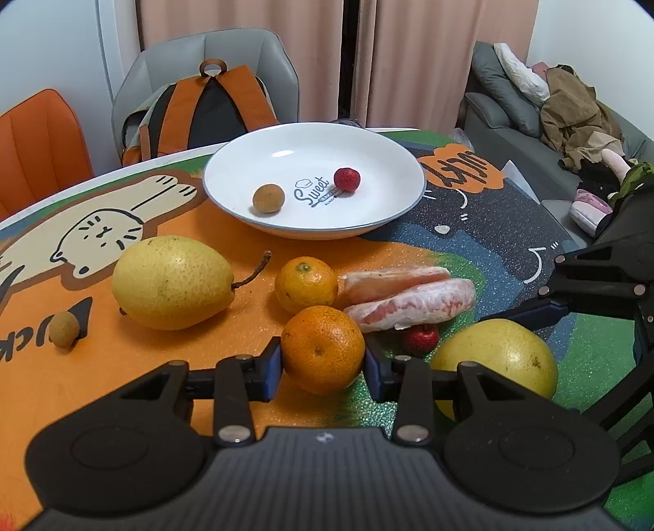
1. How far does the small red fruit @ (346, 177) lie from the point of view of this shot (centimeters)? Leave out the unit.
27.8
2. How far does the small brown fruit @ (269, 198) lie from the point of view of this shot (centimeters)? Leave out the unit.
25.4
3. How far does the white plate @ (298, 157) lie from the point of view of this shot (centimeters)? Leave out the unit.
33.0
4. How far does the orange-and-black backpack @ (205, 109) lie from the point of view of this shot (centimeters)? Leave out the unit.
54.4
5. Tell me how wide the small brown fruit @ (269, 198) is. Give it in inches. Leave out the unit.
1.1
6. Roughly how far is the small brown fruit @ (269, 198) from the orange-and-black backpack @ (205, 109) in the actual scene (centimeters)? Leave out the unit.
45.4
